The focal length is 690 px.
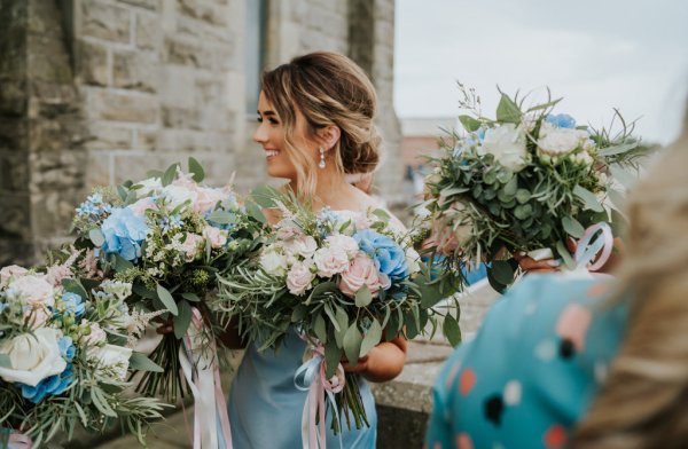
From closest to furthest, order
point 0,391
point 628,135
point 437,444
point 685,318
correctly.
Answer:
1. point 685,318
2. point 437,444
3. point 0,391
4. point 628,135

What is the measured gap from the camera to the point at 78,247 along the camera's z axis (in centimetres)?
230

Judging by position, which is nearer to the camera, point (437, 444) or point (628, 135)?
point (437, 444)

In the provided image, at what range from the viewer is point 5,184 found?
14.6 feet

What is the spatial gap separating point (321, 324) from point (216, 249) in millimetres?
430

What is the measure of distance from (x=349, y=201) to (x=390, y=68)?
23.4 ft

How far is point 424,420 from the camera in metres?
3.60

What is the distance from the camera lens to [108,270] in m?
2.21

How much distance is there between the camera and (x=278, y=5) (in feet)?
23.7

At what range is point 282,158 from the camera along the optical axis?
285 centimetres

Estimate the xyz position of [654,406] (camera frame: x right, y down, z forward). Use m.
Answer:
(0.31, 0.18, 0.68)

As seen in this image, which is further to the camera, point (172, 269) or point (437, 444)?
point (172, 269)

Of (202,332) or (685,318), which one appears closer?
(685,318)

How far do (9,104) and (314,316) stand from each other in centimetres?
321

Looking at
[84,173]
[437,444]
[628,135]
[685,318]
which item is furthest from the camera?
[84,173]

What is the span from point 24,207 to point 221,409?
8.48 ft

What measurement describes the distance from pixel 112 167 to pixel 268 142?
242 cm

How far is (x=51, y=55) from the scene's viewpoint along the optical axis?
4.48 meters

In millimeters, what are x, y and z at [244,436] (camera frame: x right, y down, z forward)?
(-377, 808, 2637)

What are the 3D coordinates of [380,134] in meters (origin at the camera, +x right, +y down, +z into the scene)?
(0.15, -0.38, 2.96)

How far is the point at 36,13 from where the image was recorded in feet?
14.6

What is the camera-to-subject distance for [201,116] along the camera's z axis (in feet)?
19.9

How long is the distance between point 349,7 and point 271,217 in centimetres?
662
